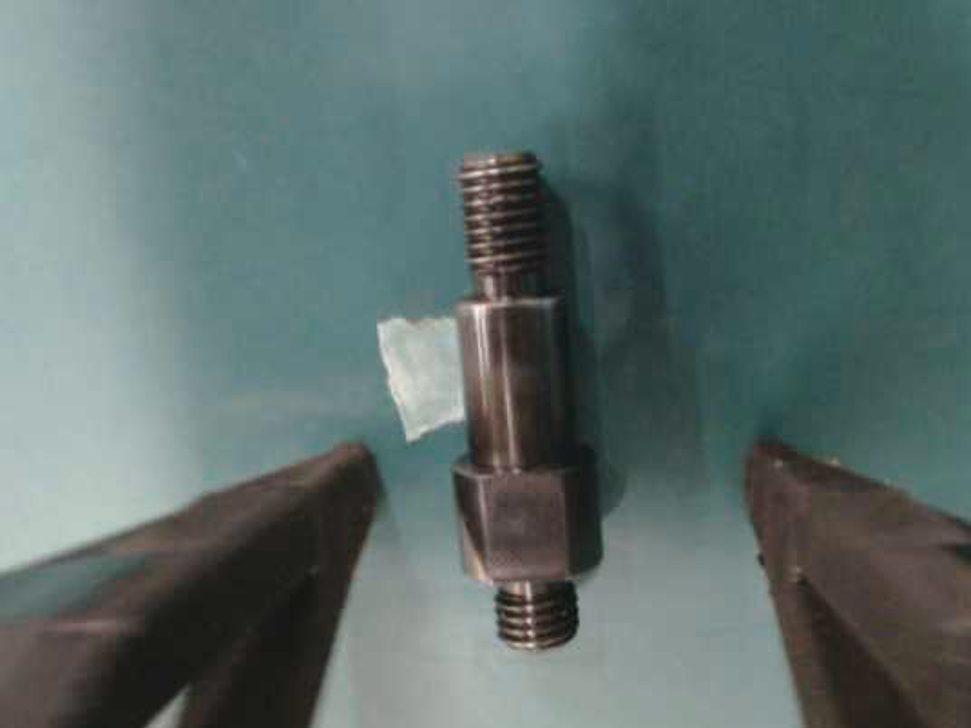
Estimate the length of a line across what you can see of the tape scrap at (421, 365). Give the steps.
True size ≈ 1.5 cm
Endpoints: (415, 320), (430, 431)
Size in the image = √((430 - 415)² + (431 - 320)²) = 112 px
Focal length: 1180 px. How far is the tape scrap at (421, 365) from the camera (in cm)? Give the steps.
Depth = focal length · true size / size in the image = 1180 · 1.5 / 112 = 15.8 cm
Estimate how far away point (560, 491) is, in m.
0.147
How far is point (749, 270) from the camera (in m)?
0.153
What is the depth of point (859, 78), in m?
0.146
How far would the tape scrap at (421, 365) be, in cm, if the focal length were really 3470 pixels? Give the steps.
Depth = focal length · true size / size in the image = 3470 · 1.5 / 112 = 46.5 cm
